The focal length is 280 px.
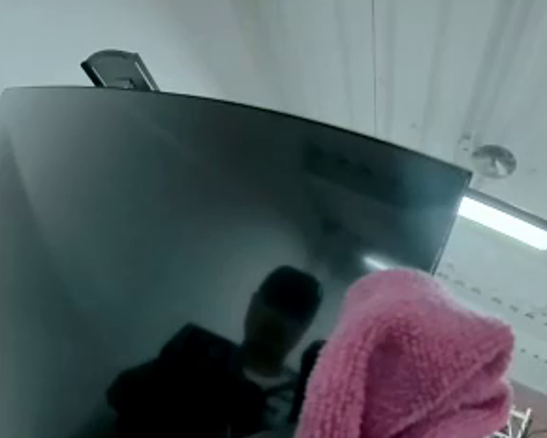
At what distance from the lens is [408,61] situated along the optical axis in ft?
4.19

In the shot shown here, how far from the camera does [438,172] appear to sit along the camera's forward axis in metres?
0.12

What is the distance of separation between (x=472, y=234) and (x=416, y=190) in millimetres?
2461

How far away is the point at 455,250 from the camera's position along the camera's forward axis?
94.84 inches

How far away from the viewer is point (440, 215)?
116 millimetres

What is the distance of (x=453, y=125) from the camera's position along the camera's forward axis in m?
1.37

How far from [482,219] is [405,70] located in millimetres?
893

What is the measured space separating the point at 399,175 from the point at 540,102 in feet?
4.78

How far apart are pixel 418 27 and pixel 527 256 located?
5.811ft

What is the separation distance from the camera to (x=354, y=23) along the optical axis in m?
1.31

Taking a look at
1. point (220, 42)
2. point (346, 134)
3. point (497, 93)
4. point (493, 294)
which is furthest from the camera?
point (493, 294)

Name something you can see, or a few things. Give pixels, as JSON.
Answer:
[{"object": "pink cloth", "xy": [391, 418]}]

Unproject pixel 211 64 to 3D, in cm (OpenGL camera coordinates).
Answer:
(-35.2, 80.9, -152.1)

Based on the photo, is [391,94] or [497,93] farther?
[391,94]

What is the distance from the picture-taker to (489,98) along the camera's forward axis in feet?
3.63

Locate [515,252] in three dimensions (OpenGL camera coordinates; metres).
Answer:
(1.955, -0.197, -1.762)

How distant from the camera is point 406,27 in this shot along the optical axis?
1.14 m
